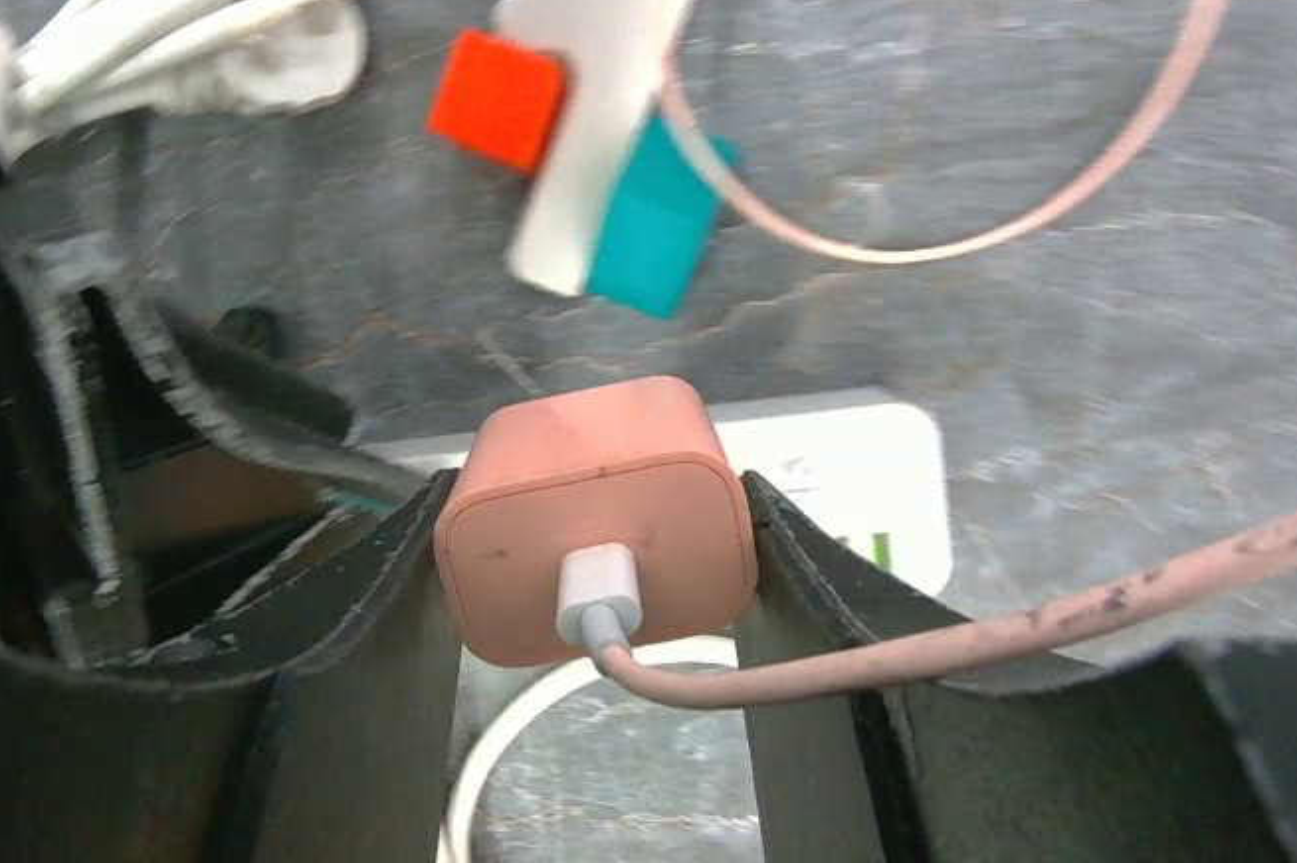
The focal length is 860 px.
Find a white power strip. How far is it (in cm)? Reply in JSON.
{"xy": [844, 446], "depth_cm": 19.9}
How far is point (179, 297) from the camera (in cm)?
24.1
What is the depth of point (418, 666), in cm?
10.3
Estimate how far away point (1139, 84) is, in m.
0.213
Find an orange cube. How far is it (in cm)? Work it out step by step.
Pixel: (499, 99)
Opposite edges: (442, 79), (555, 122)
Apparent size = sqrt((555 - 442)^2 + (122 - 79)^2) = 121 px
Real size ≈ 2.9 cm
Depth = focal length * real size / apparent size = 860 * 2.9 / 121 = 20.6 cm
